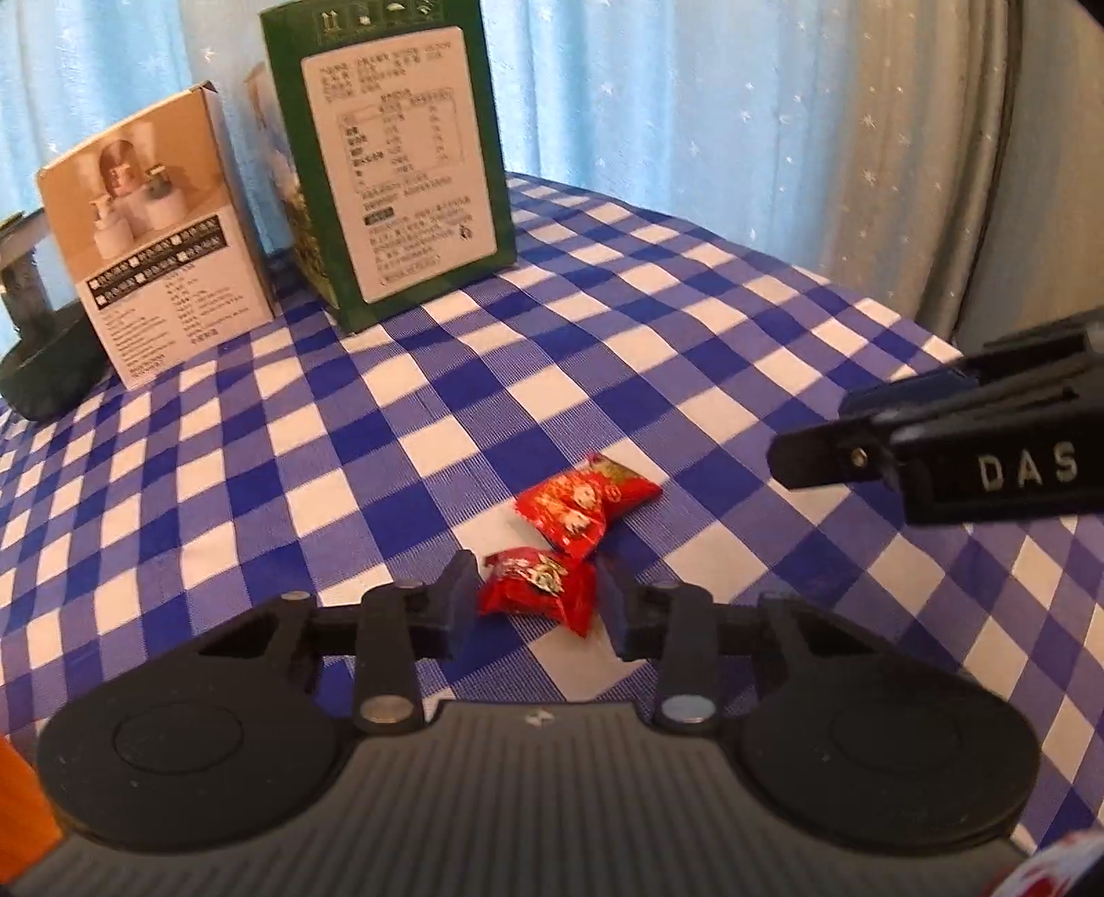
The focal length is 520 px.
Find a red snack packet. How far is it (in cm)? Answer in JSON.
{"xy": [530, 580], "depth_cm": 15.0}
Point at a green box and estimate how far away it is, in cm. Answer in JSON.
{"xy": [392, 179], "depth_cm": 25.3}
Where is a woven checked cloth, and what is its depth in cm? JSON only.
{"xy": [308, 459], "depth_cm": 21.8}
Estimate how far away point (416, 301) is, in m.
0.304
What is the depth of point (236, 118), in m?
0.295
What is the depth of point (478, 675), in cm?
14.6
